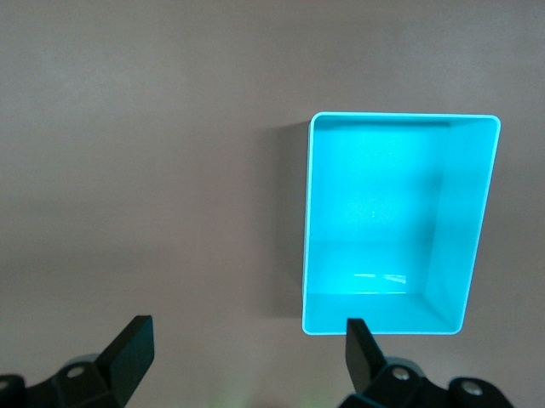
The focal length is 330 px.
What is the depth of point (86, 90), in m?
0.486
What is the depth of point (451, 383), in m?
0.100
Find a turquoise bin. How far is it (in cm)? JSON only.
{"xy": [398, 182], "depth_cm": 52.8}
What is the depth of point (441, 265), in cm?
53.5
